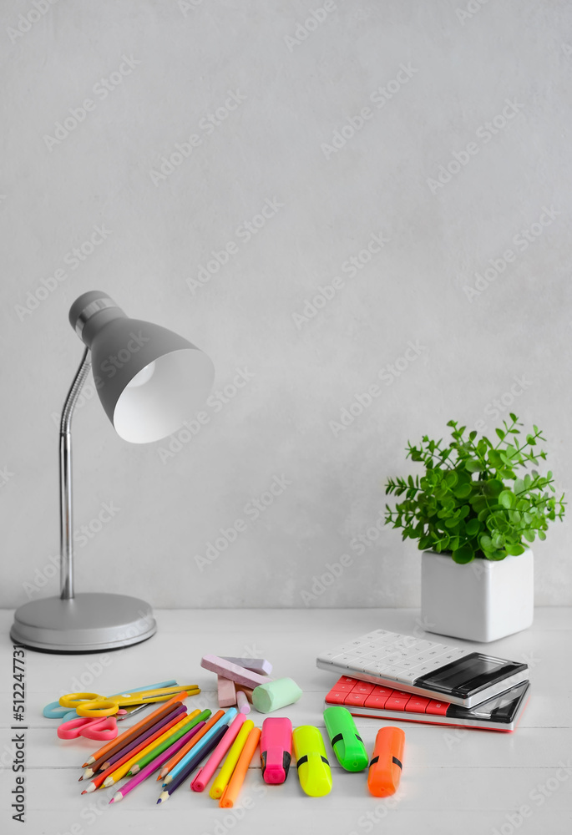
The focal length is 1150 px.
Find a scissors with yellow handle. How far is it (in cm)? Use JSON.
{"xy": [121, 700], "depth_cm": 94.7}
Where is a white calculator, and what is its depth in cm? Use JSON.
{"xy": [424, 667], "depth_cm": 99.3}
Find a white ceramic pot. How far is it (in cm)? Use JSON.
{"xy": [477, 596], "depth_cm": 113.6}
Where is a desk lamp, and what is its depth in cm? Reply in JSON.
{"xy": [138, 416], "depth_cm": 107.3}
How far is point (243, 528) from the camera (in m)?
1.290
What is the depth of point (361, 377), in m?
1.289
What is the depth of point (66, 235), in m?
1.262
